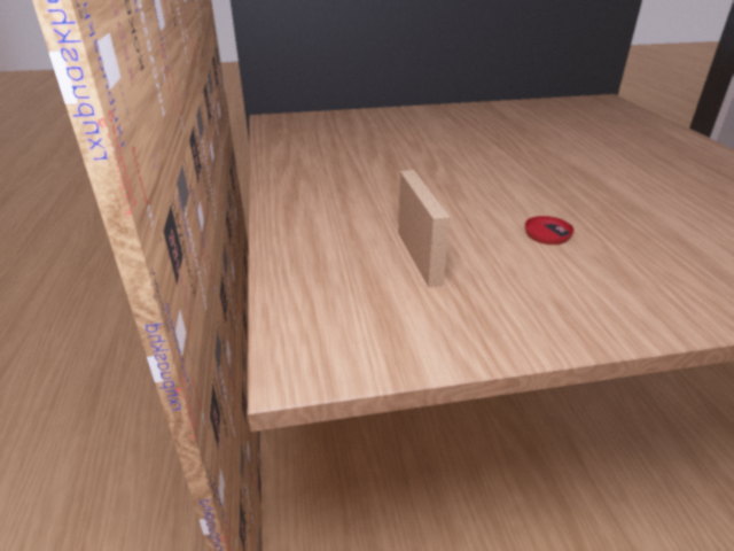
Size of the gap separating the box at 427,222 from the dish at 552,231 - 16.8 centimetres
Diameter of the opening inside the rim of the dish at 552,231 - 7.1 centimetres
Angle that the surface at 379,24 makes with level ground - 90 deg
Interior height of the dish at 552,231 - 1.1 centimetres
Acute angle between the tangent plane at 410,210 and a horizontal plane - 90 deg
